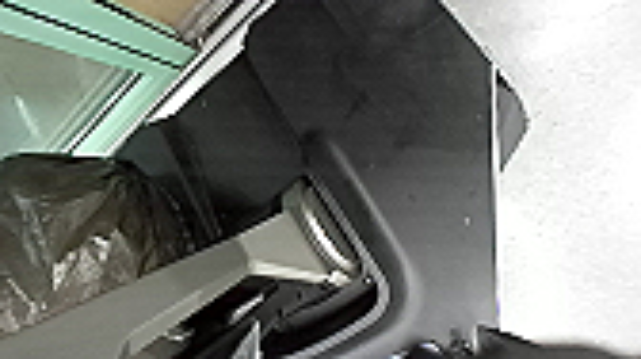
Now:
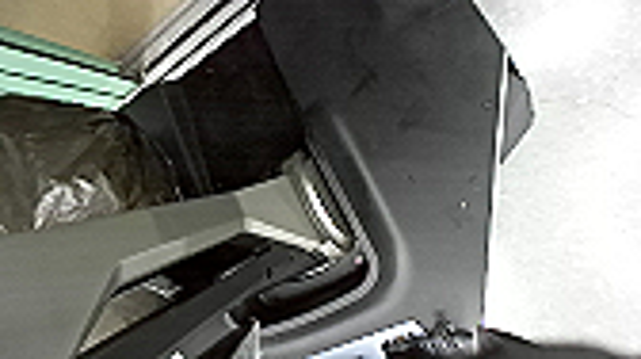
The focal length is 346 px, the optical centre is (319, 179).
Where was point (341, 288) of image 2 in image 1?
[352, 314]
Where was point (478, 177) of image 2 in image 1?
[479, 192]
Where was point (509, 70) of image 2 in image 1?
[498, 83]
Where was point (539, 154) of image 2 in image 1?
[541, 153]
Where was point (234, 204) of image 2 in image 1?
[239, 248]
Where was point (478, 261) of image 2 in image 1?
[487, 276]
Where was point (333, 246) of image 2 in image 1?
[340, 274]
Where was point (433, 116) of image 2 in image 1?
[427, 134]
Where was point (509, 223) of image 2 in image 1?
[518, 225]
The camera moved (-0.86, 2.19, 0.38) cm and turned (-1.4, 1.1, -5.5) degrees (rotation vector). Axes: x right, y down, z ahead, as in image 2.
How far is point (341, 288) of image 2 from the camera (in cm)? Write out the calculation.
Match in image 1: (352, 314)
Lens distortion: small
Corrected for the turn = (352, 314) rotated by (1.4, -1.1, 5.5) degrees = (333, 306)
Shift in y = 306 − 288 = 18 px
Pixels from centre = 306 − 179 = 127 px
Depth = (focal length × move down − pixels from centre × move ahead) / shift = (346 × 2.19 − 127 × 0.38) / 18 = (757.74 − 48.26) / 18 = 709.48 / 18 = 39.4 cm
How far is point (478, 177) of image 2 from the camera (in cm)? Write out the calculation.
Match in image 1: (479, 192)
Lens distortion: small
Corrected for the turn = (479, 192) rotated by (1.4, -1.1, 5.5) degrees = (469, 198)
Shift in y = 198 − 177 = 21 px
Pixels from centre = 198 − 179 = 19 px
Depth = (focal length × move down − pixels from centre × move ahead) / shift = (346 × 2.19 − 19 × 0.38) / 21 = (757.74 − 7.22) / 21 = 750.52 / 21 = 35.7 cm
